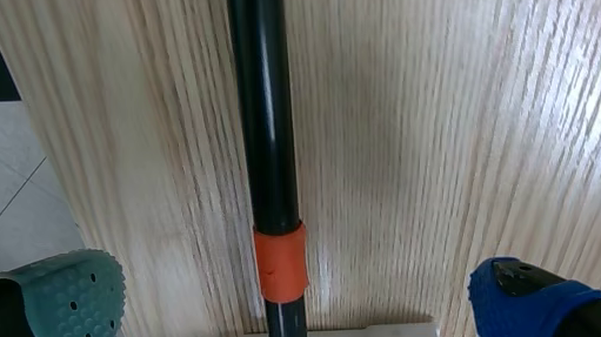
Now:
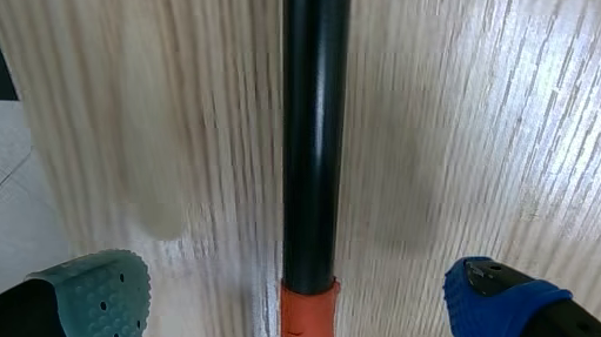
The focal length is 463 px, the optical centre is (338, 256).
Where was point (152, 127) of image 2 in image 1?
[131, 98]
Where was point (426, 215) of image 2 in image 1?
[388, 162]
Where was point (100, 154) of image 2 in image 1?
[89, 126]
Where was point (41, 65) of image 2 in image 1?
[28, 48]
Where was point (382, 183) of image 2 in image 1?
[344, 135]
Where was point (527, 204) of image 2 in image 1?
[481, 146]
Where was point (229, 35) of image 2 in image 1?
[189, 7]
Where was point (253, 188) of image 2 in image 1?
[227, 148]
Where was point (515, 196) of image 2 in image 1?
[469, 138]
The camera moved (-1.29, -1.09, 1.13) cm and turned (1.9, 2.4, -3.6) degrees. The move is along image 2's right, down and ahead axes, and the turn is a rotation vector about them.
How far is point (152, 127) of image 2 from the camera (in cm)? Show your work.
In image 1: (131, 98)
Lens distortion: small
With the camera's turn undone = (131, 98) rotated by (-1.9, -2.4, 3.6) degrees = (120, 99)
Shift in x = 120 - 152 = -32 px
Pixels from centre = 120 - 338 = -218 px
Depth = (focal length * move right - pixels from centre * move ahead) / shift = (463 * (-1.29) - (-218) * 1.13) / (-32) = (-597.27 - (-246.34)) / (-32) = -350.93 / (-32) = 11.0 cm
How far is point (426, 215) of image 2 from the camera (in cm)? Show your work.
In image 1: (388, 162)
Lens distortion: small
With the camera's turn undone = (388, 162) rotated by (-1.9, -2.4, 3.6) degrees = (373, 181)
Shift in x = 373 - 426 = -53 px
Pixels from centre = 373 - 338 = 35 px
Depth = (focal length * move right - pixels from centre * move ahead) / shift = (463 * (-1.29) - 35 * 1.13) / (-53) = (-597.27 - 39.55) / (-53) = -636.82 / (-53) = 12.0 cm
